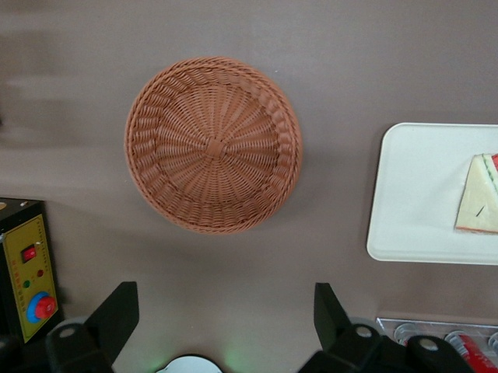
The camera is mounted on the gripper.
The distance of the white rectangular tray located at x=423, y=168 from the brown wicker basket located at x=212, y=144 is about 37.7 centimeters.
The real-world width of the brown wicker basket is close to 28.7 centimeters.
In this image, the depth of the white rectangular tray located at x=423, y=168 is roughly 53.5 centimeters.
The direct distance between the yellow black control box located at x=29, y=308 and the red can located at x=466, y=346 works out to 85.1 centimeters.
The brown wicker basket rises 6.1 centimeters from the tabletop.
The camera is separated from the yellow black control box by 57.3 centimeters.
